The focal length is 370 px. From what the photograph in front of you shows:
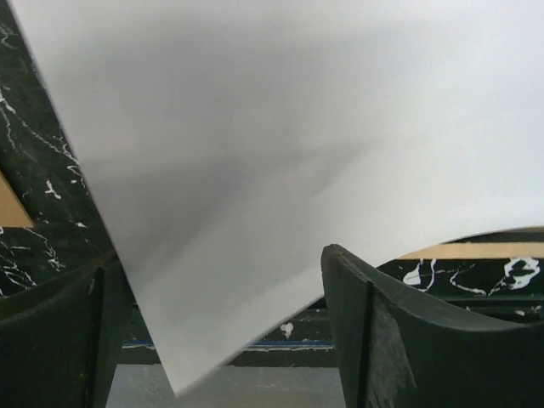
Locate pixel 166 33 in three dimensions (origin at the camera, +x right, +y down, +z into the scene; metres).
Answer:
(-0.047, -0.075, 0.160)

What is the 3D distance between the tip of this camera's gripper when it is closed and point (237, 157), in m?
0.063

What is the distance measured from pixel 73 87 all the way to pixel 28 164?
77 millimetres

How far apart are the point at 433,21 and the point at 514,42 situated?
3.7cm

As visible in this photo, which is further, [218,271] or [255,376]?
[255,376]

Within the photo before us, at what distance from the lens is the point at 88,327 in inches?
3.91

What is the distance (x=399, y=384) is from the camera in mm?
82

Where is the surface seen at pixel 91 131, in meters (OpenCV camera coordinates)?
(-0.096, -0.038, 0.189)

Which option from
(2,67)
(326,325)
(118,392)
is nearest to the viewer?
(2,67)

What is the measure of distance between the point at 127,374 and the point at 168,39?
1.429 feet

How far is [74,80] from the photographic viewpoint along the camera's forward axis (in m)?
0.173

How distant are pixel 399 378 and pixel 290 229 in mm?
140

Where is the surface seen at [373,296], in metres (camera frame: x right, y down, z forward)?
(0.026, 0.024, 0.096)

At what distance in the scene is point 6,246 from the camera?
0.914 ft

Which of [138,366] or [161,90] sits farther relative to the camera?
[138,366]

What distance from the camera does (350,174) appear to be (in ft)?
0.682

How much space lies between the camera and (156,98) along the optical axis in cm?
17.8

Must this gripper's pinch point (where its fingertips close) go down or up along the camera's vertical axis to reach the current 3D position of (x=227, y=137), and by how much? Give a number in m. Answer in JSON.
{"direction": "up", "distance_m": 0.053}

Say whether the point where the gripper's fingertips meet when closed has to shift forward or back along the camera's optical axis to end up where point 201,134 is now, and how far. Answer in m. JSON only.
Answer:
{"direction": "forward", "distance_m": 0.041}

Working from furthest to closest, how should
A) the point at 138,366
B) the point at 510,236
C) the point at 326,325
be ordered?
the point at 138,366, the point at 326,325, the point at 510,236

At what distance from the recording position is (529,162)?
0.205m

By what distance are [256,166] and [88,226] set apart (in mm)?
144

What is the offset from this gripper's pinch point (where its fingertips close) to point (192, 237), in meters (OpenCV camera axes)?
(-0.029, 0.000, 0.065)

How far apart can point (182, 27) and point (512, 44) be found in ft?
0.470

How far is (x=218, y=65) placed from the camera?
16.9 cm

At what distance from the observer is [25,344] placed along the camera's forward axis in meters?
0.070

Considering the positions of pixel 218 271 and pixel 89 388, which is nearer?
pixel 89 388
